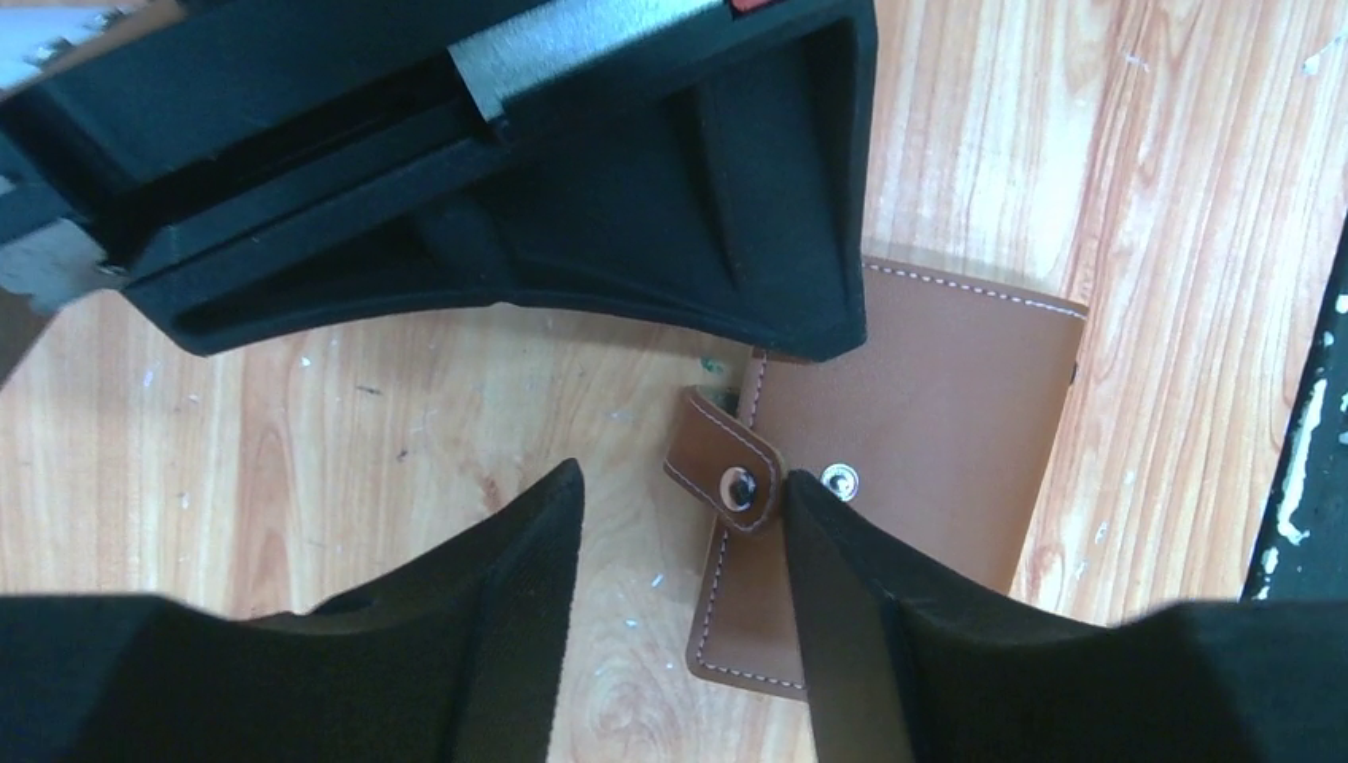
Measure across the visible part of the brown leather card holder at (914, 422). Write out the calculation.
Real size ≈ 9.0 cm
Edge pixels: (674, 435), (1028, 526)
Apparent size = sqrt((1028 - 674)^2 + (526 - 435)^2) = 366 px
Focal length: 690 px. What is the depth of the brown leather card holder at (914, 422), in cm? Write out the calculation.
Distance from the camera = focal length * real size / apparent size = 690 * 9.0 / 366 = 17.0 cm
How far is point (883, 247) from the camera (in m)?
0.172
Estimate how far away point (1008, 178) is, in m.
0.170
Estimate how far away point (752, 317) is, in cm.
13.2
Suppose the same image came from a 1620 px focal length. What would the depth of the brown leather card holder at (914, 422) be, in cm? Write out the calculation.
Distance from the camera = focal length * real size / apparent size = 1620 * 9.0 / 366 = 39.8 cm
